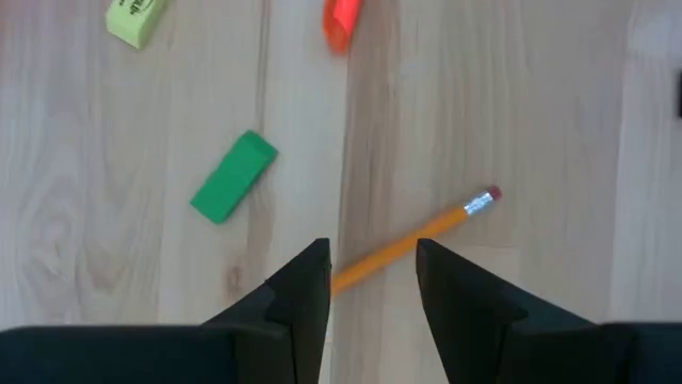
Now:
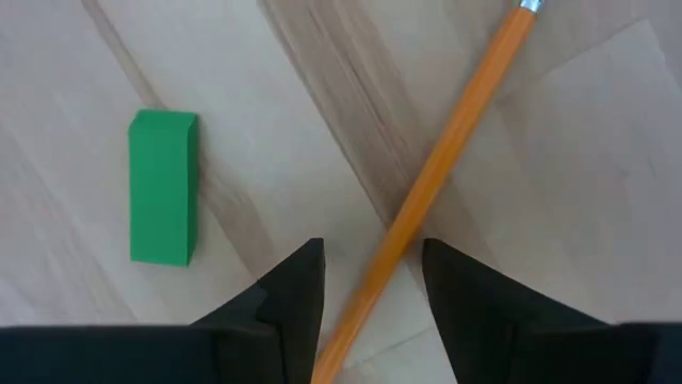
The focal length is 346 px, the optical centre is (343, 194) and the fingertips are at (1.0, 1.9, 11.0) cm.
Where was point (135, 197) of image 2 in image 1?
[216, 173]
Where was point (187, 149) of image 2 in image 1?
[261, 166]
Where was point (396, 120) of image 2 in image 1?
[376, 213]
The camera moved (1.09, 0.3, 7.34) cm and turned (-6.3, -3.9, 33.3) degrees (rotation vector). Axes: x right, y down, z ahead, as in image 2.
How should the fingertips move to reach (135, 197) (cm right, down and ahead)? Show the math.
Same point in image 1: (216, 173)
Lens distortion: small
With the camera's turn undone = (216, 173) rotated by (6.3, 3.9, -33.3) degrees = (239, 203)
Disparity in x = 239 - 135 = 104 px
Pixels from centre = 239 - 343 = -104 px
Depth = (focal length * move right - pixels from centre * move ahead) / disparity = (346 * 1.09 - (-104) * 7.34) / 104 = (377.14 - (-763.36)) / 104 = 1140.5 / 104 = 11.0 cm
Right of the camera = (x - centre x) * depth / focal length = (135 - 343) * 11.0 / 346 = -6.6 cm
Down from the camera = (y - centre y) * depth / focal length = (197 - 194) * 11.0 / 346 = 0.1 cm
Offset = (right, down, depth) - fingertips = (-6.6, 0.1, 11.0) - (1.0, 1.9, 11.0) = (-7.6, -1.8, 0.0) cm
Between the fingers? no
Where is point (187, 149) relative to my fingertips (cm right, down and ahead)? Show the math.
Same point in image 1: (261, 166)
Lens distortion: small
With the camera's turn undone = (261, 166) rotated by (6.3, 3.9, -33.3) degrees = (271, 173)
Disparity in x = 271 - 187 = 84 px
Pixels from centre = 271 - 343 = -72 px
Depth = (focal length * move right - pixels from centre * move ahead) / disparity = (346 * 1.09 - (-72) * 7.34) / 84 = (377.14 - (-528.48)) / 84 = 905.62 / 84 = 10.8 cm
Right of the camera = (x - centre x) * depth / focal length = (187 - 343) * 10.8 / 346 = -4.9 cm
Down from the camera = (y - centre y) * depth / focal length = (149 - 194) * 10.8 / 346 = -1.4 cm
Offset = (right, down, depth) - fingertips = (-4.9, -1.4, 10.8) - (1.0, 1.9, 11.0) = (-5.9, -3.3, -0.2) cm
Between the fingers? no
